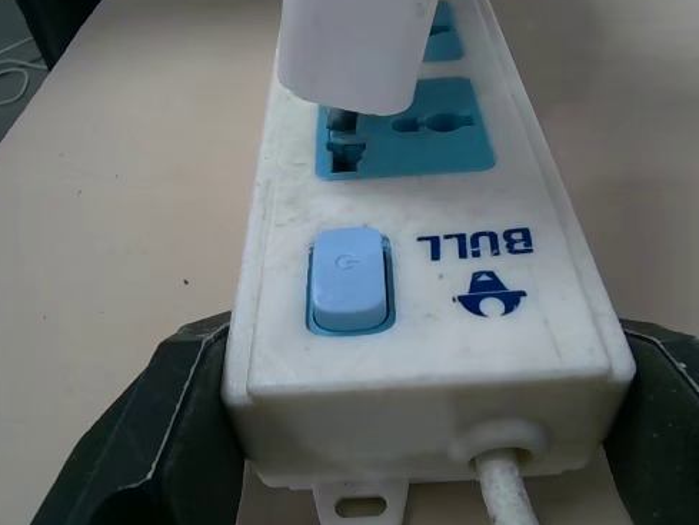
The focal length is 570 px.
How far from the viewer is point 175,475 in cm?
6.1

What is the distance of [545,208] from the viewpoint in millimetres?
90

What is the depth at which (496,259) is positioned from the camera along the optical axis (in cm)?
8.4

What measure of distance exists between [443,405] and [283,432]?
2.2 cm

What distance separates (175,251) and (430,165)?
0.245 feet

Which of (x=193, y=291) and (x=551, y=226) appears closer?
(x=551, y=226)

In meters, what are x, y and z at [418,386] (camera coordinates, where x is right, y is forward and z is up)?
(0.009, 0.072, -0.016)

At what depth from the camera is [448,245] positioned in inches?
3.43

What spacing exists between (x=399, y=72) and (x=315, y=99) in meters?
0.014

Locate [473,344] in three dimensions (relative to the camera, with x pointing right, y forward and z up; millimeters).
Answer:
(17, 75, -11)

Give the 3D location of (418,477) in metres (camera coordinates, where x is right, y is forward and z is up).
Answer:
(0.010, 0.084, -0.032)

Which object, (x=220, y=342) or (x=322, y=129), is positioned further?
(x=322, y=129)

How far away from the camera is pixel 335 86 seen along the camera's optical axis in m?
0.091

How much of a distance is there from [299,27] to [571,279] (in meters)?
0.055

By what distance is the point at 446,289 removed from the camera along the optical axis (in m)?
0.081

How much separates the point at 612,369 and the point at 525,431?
15mm

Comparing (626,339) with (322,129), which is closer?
(626,339)

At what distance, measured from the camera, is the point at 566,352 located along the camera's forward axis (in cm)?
7.2

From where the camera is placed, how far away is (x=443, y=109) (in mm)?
111

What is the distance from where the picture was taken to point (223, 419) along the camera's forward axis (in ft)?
0.243

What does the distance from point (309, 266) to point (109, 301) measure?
0.070 metres
